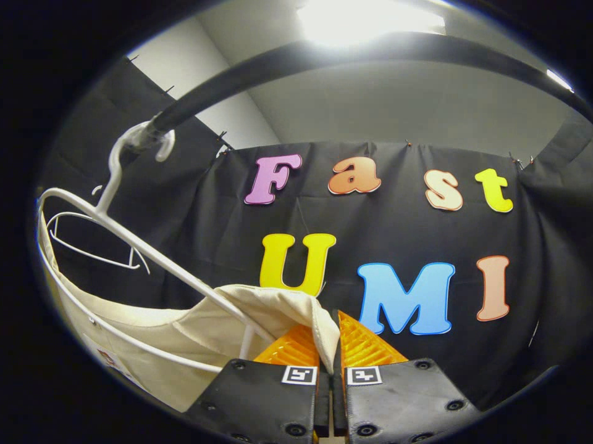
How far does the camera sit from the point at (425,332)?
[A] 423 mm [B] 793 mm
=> [A]
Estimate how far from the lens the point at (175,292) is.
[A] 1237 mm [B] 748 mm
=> [B]
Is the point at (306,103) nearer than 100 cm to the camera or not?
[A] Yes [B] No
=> [B]
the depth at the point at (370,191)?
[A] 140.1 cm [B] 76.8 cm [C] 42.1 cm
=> [B]
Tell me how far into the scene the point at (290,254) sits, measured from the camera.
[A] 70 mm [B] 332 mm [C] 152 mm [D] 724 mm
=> [D]
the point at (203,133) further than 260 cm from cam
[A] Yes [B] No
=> [B]
